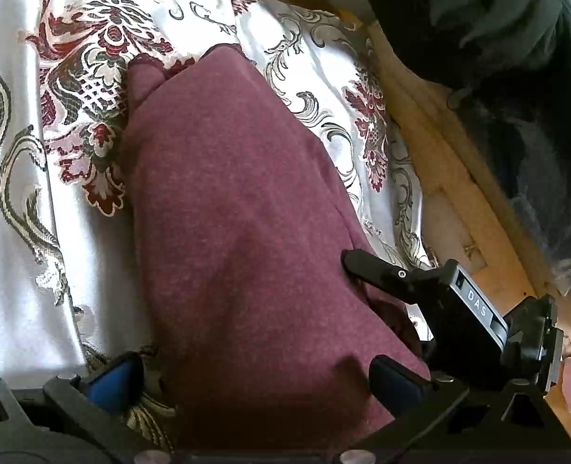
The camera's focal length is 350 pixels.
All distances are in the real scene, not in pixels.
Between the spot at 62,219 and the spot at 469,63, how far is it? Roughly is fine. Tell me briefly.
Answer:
About 43 cm.
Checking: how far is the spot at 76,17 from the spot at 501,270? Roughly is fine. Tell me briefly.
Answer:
Close to 58 cm.
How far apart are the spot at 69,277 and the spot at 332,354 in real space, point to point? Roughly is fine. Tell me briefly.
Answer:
approx 12 cm
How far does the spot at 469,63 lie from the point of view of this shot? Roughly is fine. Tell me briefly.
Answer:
Roughly 34 cm from the viewpoint.
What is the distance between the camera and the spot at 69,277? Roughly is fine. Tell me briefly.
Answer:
13 cm from the camera.
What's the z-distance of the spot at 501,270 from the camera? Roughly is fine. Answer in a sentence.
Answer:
The spot at 501,270 sits about 46 cm away.
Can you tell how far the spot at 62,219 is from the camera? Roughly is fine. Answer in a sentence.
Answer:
It's 14 cm away.
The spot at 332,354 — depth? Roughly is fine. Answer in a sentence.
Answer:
The depth is 14 cm.
